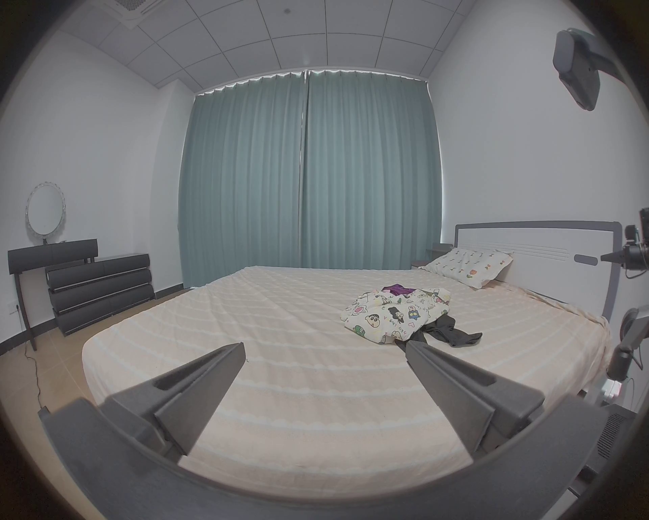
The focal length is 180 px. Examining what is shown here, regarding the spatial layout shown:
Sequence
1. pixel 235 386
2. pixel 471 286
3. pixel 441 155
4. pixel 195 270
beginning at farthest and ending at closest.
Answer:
1. pixel 195 270
2. pixel 441 155
3. pixel 471 286
4. pixel 235 386

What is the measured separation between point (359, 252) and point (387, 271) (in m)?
0.464

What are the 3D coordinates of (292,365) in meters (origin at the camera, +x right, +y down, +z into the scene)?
(-0.071, 0.241, 0.363)

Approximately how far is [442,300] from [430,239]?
5.154ft

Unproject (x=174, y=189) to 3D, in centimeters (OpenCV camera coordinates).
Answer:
(-194.1, -91.2, 175.5)

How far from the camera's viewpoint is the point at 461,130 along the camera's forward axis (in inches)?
47.26

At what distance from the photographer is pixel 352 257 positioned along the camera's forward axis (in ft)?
6.169

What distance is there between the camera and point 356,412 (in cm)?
24.0

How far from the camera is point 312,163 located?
1758 millimetres

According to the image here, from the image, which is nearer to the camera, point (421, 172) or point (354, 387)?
point (354, 387)

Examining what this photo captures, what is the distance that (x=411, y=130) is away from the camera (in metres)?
1.653

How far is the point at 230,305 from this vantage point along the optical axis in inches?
26.27

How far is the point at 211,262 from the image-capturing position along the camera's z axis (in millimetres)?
1937

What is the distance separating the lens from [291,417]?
0.226m

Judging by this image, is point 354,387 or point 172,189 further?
point 172,189

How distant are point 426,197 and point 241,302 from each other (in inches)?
81.86

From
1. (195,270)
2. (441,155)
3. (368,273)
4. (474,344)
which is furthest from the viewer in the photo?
(195,270)

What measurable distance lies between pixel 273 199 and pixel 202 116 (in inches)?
68.14

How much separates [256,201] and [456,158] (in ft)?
7.243

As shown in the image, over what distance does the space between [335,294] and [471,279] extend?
2.924 ft

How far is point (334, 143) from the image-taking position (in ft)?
5.643

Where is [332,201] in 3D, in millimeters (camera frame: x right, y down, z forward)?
(92, -616, 1809)

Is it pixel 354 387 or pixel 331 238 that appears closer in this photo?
pixel 354 387
